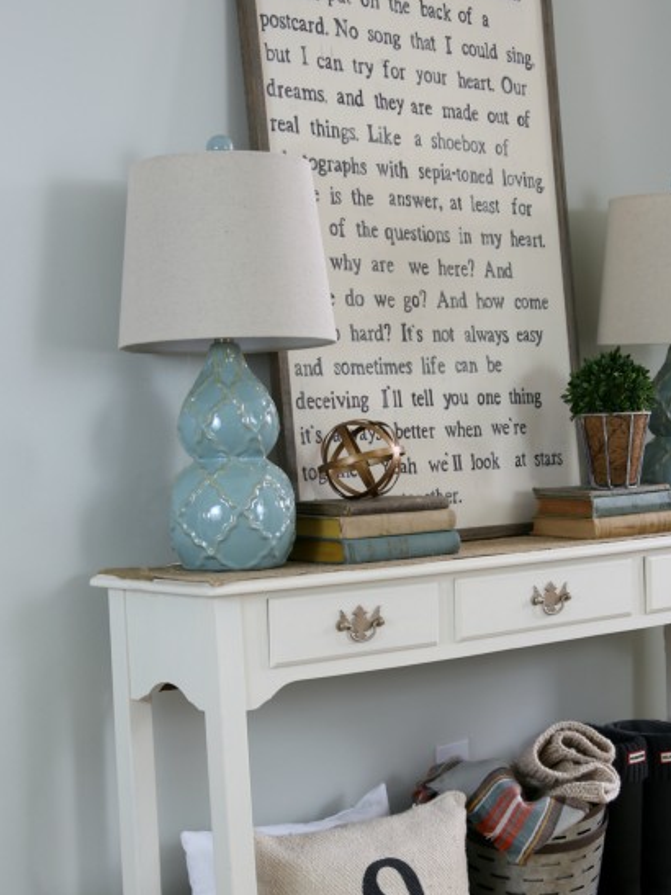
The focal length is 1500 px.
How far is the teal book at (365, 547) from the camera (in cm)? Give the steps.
Edges: (292, 551), (459, 545)
True size: about 24.2 cm
Size in pixels = sqrt((459 - 292)^2 + (551 - 545)^2) = 167 px
Depth = focal length * true size / size in pixels = 1500 * 24.2 / 167 = 217.4 cm
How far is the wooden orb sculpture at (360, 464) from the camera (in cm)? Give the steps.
Edges: (320, 456), (403, 456)
True size: about 12.6 cm
Size in pixels = 403 - 320 = 83 px
Depth = focal length * true size / size in pixels = 1500 * 12.6 / 83 = 227.7 cm
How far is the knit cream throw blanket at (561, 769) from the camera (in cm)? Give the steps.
Edges: (514, 763), (615, 763)
True size: about 17.1 cm
Size in pixels = 615 - 514 = 101 px
Depth = focal length * true size / size in pixels = 1500 * 17.1 / 101 = 254.0 cm
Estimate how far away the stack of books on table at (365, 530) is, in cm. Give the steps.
Edges: (296, 535), (456, 523)
True size: about 23.3 cm
Size in pixels = sqrt((456 - 296)^2 + (535 - 523)^2) = 160 px
Depth = focal length * true size / size in pixels = 1500 * 23.3 / 160 = 218.4 cm
